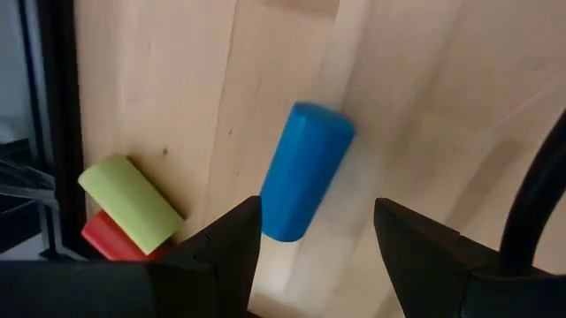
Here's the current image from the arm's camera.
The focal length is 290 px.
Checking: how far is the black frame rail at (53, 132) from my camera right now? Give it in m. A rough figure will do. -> 0.18m.
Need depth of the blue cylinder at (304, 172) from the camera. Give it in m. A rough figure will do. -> 0.12m.
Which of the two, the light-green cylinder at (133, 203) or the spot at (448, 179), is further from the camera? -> The light-green cylinder at (133, 203).
